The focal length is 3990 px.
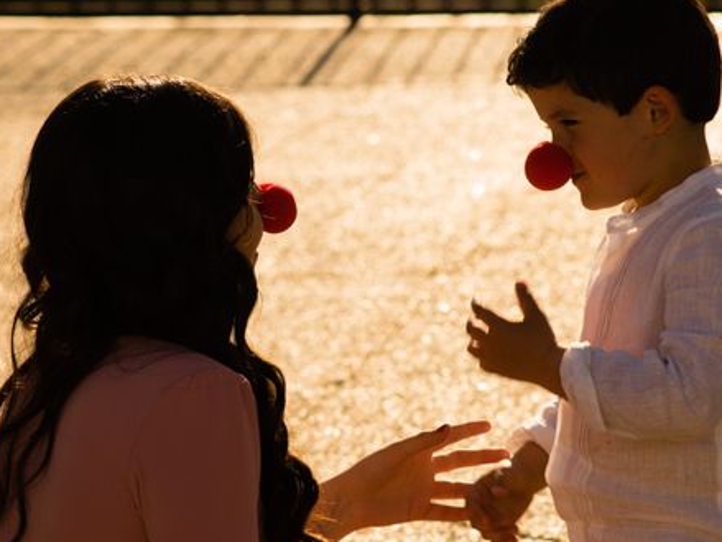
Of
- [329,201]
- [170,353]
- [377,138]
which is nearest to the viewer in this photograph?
[170,353]

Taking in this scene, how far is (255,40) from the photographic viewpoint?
104 ft

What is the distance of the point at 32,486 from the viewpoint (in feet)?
16.2

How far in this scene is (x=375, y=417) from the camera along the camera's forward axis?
1194cm

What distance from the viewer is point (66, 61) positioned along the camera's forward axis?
97.6ft

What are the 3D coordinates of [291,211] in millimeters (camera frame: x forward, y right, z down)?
(5349, -93, -80)

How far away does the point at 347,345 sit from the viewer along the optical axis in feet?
44.9

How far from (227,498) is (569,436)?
1.34 meters

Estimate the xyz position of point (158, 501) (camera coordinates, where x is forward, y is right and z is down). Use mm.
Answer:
(4721, -239, 273)

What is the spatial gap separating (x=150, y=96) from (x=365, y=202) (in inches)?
544

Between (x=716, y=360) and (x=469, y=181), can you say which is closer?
(x=716, y=360)

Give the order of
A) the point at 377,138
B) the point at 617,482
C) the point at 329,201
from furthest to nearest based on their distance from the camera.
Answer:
the point at 377,138 → the point at 329,201 → the point at 617,482

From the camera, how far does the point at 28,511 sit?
4949mm

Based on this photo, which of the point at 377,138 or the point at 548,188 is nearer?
the point at 548,188

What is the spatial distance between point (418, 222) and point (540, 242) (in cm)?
129

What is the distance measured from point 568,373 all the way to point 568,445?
1.73 ft

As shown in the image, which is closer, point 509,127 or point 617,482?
point 617,482

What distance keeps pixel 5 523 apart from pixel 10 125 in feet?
62.9

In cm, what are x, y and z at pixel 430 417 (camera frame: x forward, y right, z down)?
(1197, 21, 44)

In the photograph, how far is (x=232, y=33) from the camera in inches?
1280

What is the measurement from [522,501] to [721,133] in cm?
1521

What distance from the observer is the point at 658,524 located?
5768 millimetres

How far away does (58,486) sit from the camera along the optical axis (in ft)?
15.9
